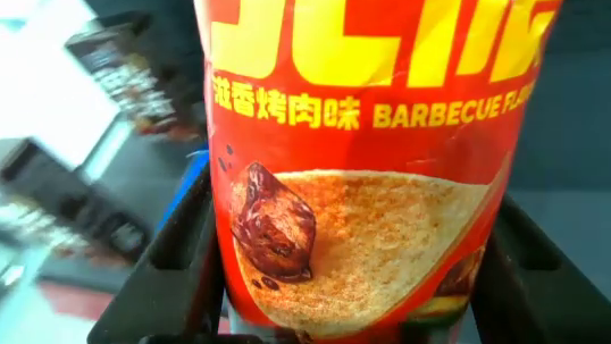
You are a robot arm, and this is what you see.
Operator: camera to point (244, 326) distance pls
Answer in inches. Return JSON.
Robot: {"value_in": 3.5}
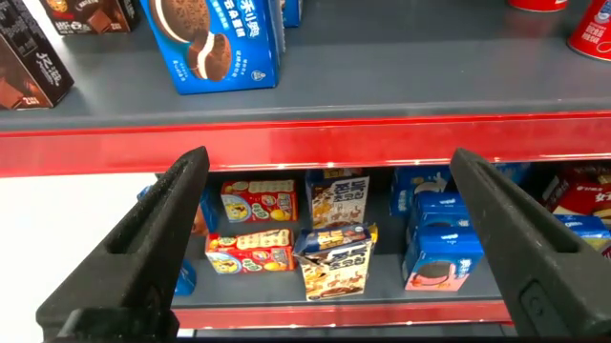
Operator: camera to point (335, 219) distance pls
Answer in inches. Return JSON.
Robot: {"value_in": 22.8}
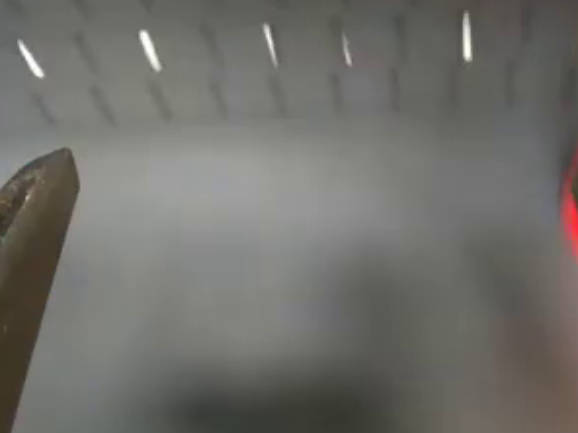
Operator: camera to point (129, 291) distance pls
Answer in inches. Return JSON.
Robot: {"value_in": 8.6}
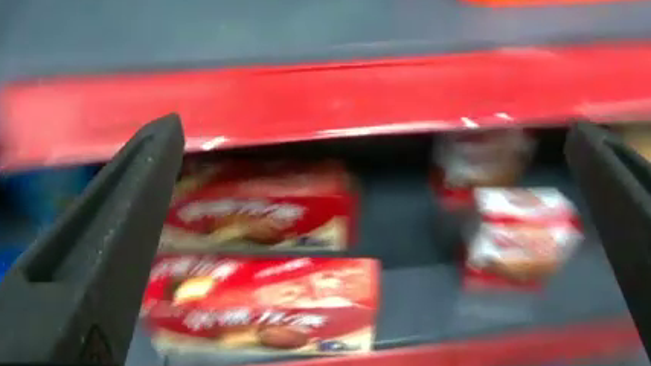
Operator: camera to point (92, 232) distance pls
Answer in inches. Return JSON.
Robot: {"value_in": 3.4}
